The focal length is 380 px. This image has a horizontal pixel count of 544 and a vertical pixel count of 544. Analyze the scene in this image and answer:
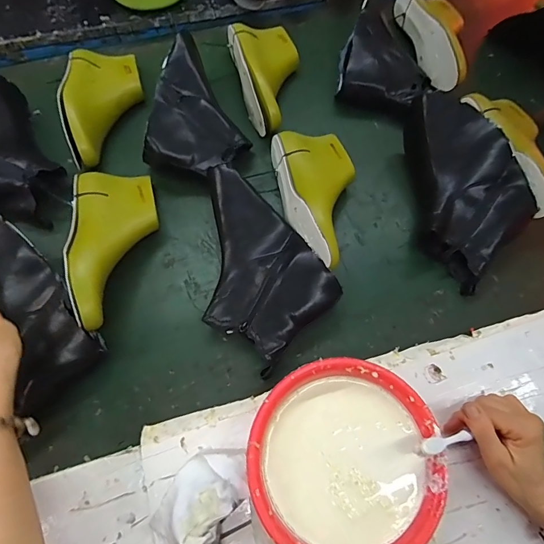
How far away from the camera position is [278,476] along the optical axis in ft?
1.25

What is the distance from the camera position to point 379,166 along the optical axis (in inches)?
26.03

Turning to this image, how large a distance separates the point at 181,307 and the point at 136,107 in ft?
1.35

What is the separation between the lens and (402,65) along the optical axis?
0.69 m

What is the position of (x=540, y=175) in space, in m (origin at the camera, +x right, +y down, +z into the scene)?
(0.388, -0.138, 0.543)

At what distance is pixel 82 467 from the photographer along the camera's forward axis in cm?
42.8

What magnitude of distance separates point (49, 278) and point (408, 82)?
65.7 cm

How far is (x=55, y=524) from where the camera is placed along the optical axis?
16.06 inches

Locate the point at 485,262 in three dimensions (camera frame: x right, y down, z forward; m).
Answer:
(0.302, -0.013, 0.530)

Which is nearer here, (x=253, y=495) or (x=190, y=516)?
(x=253, y=495)

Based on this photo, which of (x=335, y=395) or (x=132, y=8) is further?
(x=132, y=8)

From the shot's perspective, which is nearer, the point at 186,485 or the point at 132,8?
the point at 186,485

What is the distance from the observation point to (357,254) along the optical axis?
0.58 meters

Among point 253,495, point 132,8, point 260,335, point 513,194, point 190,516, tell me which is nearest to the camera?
point 253,495

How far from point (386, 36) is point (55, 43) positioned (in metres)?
0.62

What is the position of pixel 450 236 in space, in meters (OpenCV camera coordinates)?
(0.264, -0.052, 0.557)

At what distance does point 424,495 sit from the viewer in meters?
0.37

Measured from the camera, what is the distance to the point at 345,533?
356 mm

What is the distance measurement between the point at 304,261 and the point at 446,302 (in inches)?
8.60

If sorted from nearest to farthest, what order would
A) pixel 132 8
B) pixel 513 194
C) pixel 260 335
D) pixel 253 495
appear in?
1. pixel 253 495
2. pixel 260 335
3. pixel 513 194
4. pixel 132 8

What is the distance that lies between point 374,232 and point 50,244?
0.49m

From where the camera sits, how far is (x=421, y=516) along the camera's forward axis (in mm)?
352

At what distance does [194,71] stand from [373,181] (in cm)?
33.7
